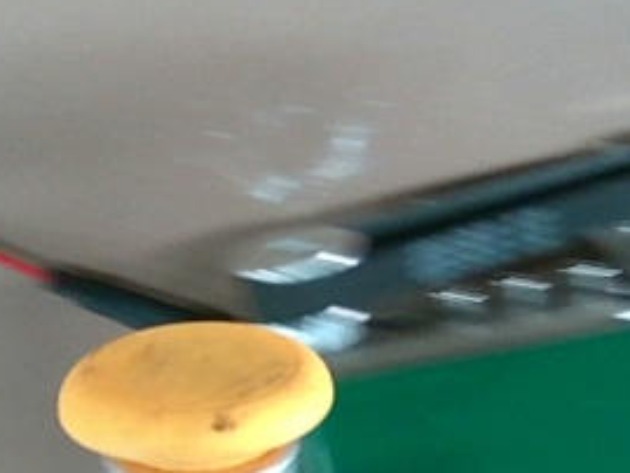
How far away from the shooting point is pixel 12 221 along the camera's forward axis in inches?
10.10

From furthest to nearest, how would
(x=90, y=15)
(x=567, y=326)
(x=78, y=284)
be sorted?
1. (x=78, y=284)
2. (x=90, y=15)
3. (x=567, y=326)

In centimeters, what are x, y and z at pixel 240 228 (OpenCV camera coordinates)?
(-2.2, -0.2, 25.9)

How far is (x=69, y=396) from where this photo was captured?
126mm

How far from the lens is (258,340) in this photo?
13.9cm

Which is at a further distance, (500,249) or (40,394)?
(40,394)

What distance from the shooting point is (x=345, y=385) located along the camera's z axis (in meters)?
0.20

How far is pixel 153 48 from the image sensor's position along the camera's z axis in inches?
9.58

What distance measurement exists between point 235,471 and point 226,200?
0.468 feet

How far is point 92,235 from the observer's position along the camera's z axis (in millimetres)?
259

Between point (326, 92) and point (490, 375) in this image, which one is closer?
point (490, 375)

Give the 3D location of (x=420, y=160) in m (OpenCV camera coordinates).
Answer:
(0.029, -0.020, 0.254)

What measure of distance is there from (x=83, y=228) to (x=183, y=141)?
0.128 ft

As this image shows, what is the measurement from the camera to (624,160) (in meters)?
0.22

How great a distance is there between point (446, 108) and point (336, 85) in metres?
0.03

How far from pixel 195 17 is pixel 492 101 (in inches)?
3.22

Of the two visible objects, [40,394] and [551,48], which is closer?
[551,48]

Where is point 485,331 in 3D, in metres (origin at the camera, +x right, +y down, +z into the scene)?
(0.037, 0.021, 0.198)

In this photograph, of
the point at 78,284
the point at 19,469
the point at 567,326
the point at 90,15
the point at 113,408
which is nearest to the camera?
the point at 113,408

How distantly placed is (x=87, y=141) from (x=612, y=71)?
14.2 cm

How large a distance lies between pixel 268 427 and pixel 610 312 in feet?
0.34

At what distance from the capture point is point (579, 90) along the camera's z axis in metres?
0.25

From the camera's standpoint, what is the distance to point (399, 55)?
0.804 ft
